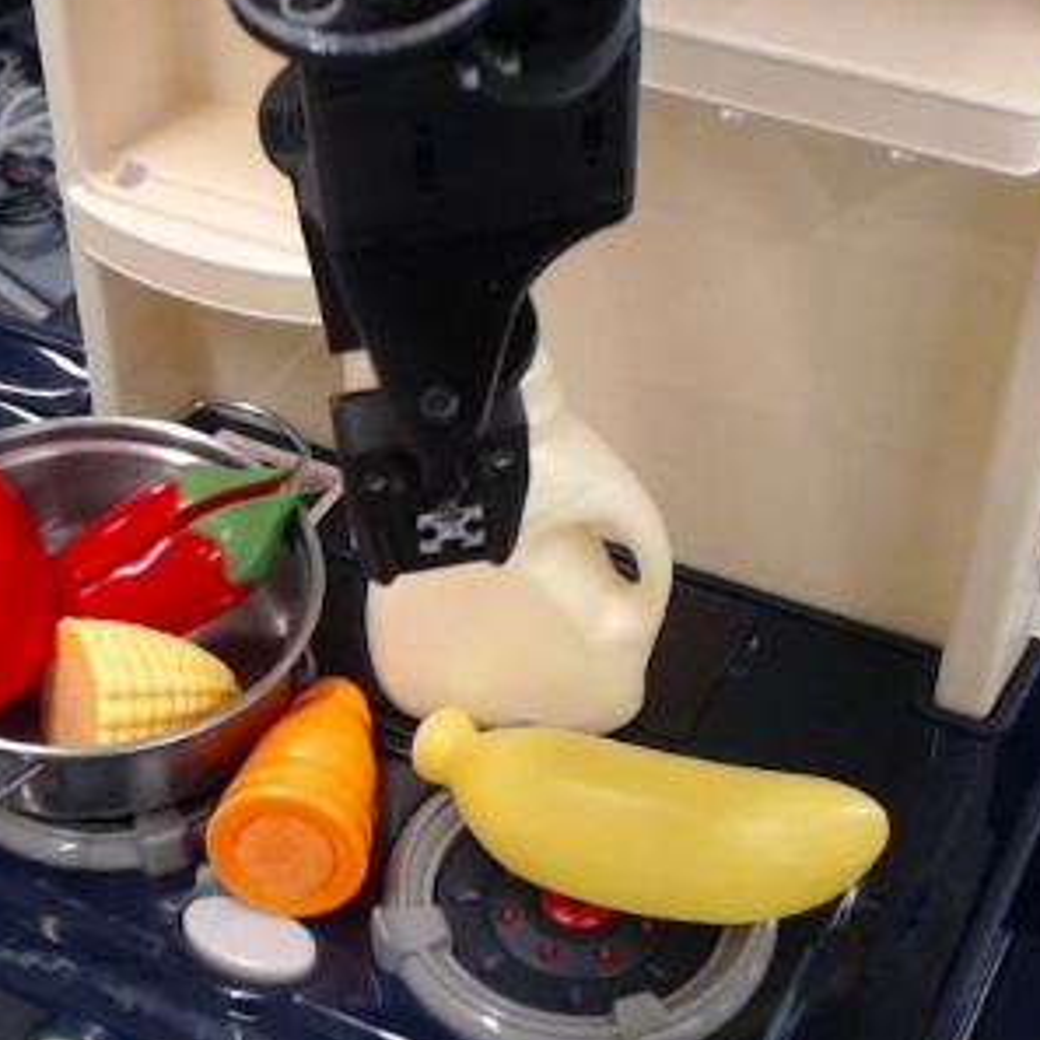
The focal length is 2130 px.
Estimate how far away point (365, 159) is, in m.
0.297
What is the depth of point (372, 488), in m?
0.318
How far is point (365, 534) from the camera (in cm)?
32.8
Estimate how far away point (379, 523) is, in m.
0.326
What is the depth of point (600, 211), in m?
0.316
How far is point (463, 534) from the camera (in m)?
0.319
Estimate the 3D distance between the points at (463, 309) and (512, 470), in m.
0.026
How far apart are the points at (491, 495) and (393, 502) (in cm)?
1.5
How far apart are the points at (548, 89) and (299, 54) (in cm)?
3.7
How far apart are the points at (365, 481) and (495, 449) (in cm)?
2.0
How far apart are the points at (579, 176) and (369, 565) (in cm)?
7.1
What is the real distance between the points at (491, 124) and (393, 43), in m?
0.027
